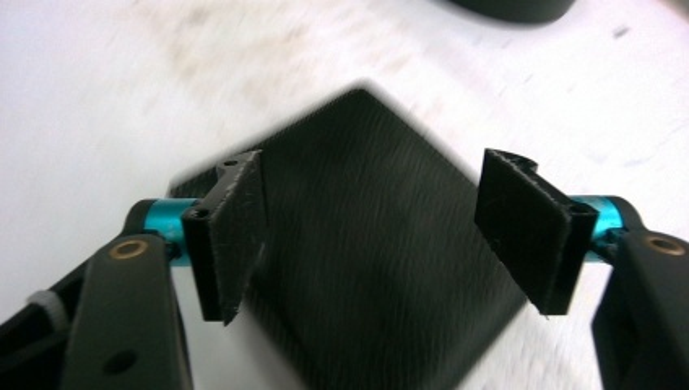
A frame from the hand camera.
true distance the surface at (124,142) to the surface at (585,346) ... 0.194 m
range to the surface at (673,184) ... 0.177 m
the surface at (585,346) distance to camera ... 0.130 m
